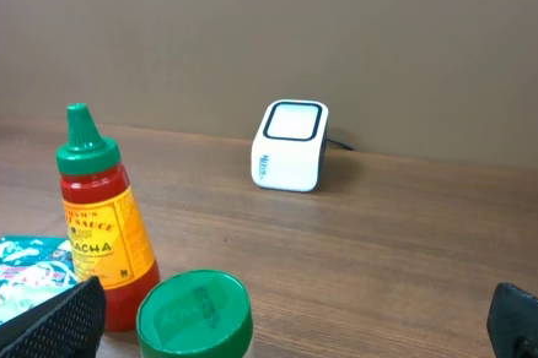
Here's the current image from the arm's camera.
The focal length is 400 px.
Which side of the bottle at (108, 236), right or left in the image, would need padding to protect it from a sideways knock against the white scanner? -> right
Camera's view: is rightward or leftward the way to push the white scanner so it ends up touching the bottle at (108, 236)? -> leftward
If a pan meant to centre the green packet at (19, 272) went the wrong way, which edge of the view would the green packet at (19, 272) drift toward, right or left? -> left
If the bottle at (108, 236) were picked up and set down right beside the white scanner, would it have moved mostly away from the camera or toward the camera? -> away from the camera
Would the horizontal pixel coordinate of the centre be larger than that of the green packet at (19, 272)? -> yes
